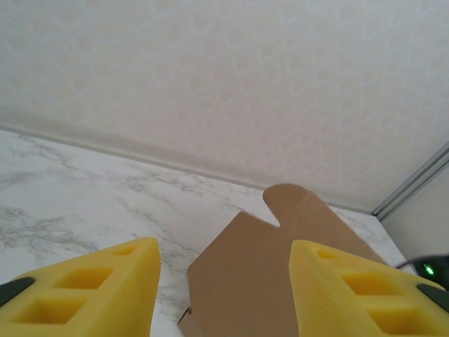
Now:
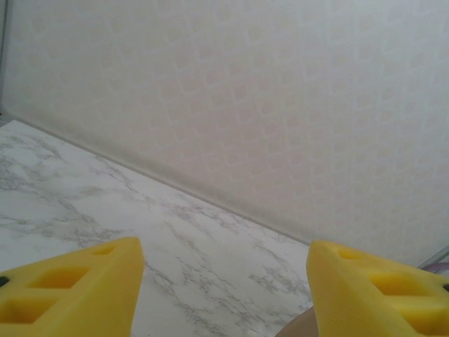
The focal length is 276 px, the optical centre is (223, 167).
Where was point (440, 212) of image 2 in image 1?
[408, 139]
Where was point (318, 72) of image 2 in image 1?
out of view
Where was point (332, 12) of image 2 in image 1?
out of view
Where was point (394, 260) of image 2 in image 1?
[366, 193]
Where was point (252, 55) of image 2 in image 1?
out of view
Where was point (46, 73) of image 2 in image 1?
out of view
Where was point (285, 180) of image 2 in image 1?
[246, 129]
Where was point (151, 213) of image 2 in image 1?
[97, 190]
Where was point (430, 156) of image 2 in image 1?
[396, 82]
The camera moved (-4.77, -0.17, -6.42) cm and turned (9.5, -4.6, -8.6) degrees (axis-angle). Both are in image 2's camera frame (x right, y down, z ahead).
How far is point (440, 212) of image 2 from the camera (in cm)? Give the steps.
Match in image 1: (408, 139)
Lens distortion: small
Without the rotation = (408, 139) rotated by (-9.5, 4.6, 8.6) degrees = (442, 216)
Parallax in y = 216 − 212 = 4 px, too small to triangulate
Estimated depth ≈ 71.0 cm
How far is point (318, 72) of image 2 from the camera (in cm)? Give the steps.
Match in image 1: out of view, so can't triangulate
Estimated depth ≈ 52.4 cm
